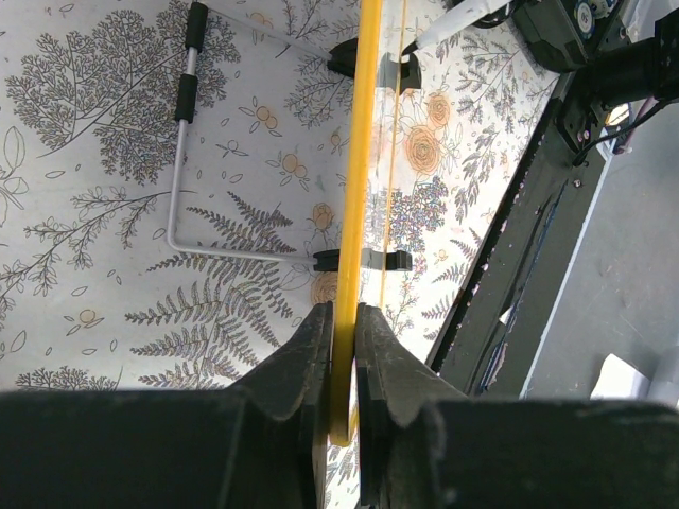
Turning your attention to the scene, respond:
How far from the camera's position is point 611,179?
1.866ft

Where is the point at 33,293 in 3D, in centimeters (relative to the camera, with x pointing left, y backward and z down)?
(15.7, -23.8, 2.0)

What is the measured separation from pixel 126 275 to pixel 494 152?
0.344 metres

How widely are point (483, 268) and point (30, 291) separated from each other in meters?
0.356

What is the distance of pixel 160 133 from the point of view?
0.271 meters

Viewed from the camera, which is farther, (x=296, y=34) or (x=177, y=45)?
(x=296, y=34)

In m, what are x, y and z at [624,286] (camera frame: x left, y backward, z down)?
(-0.383, -0.594, 0.043)

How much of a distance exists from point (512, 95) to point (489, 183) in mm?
100

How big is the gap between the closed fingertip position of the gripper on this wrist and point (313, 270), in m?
0.182

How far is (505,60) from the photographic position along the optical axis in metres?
0.449

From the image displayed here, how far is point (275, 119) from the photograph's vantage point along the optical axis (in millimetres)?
311

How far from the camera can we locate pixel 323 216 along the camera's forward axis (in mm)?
334

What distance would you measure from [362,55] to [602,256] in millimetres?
544

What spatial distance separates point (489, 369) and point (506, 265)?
0.342 ft

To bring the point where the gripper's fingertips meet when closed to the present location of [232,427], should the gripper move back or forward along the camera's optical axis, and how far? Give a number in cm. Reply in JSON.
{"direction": "back", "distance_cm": 10.9}

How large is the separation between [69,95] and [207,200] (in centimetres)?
8.9

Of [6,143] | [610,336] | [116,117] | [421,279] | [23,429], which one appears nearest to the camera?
[23,429]

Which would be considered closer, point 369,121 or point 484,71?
point 369,121

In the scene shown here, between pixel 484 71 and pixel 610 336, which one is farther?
pixel 610 336

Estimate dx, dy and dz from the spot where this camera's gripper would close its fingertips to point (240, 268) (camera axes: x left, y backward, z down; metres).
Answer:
(0.067, -0.150, -0.011)

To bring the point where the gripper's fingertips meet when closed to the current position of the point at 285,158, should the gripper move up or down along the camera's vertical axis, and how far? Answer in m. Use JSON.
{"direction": "up", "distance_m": 0.086}

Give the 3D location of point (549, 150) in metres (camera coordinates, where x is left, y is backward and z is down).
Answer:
(-0.229, -0.489, -0.114)

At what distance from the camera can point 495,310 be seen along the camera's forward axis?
1.455 ft

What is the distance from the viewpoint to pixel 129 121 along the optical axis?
26.2 centimetres

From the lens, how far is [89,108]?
251 mm

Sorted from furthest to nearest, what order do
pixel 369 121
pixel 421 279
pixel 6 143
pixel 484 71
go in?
pixel 484 71 > pixel 421 279 > pixel 6 143 > pixel 369 121

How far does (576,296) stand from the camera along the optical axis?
526mm
